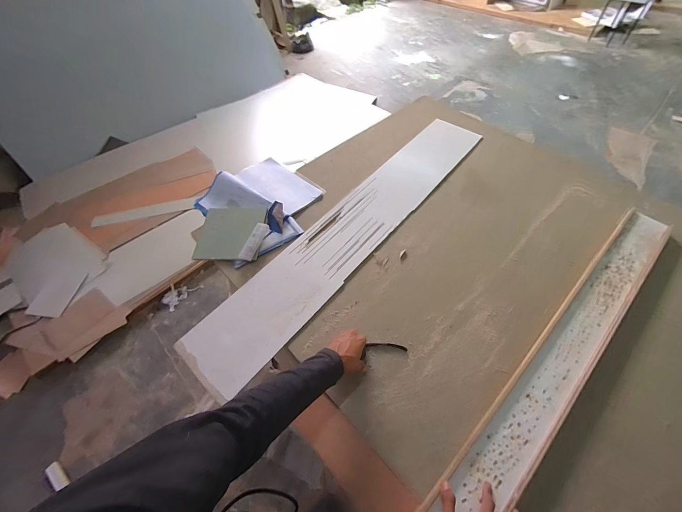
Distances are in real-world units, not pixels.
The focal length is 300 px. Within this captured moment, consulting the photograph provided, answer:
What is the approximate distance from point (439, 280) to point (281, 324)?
45.1 cm

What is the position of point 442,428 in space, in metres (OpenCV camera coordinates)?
(0.213, 0.361, 0.632)

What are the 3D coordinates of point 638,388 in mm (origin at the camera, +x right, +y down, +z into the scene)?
(660, 294, 669)

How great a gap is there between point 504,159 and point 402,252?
0.606 meters

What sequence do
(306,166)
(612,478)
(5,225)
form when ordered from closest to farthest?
(612,478), (306,166), (5,225)

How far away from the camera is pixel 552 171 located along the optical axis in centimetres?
110.3

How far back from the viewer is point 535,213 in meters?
0.978

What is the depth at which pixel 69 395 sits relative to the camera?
1434 mm

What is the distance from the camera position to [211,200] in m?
1.055

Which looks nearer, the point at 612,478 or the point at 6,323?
the point at 612,478

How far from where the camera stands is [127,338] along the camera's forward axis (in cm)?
153.5

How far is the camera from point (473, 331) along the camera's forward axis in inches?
30.00

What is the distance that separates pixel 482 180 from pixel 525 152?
11.55 inches

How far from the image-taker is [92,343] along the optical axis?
1516 mm

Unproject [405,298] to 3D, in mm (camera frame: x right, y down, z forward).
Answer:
(175, 116, 824)

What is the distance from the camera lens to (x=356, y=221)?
3.192 ft

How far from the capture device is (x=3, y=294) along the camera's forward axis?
5.367 ft

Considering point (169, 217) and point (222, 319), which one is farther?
point (169, 217)

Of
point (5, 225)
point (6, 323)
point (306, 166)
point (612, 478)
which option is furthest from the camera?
point (5, 225)

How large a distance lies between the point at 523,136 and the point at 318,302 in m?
2.400

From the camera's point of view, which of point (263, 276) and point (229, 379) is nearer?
point (229, 379)

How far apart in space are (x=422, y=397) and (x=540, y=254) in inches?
21.89

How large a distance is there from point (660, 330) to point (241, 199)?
1219 millimetres
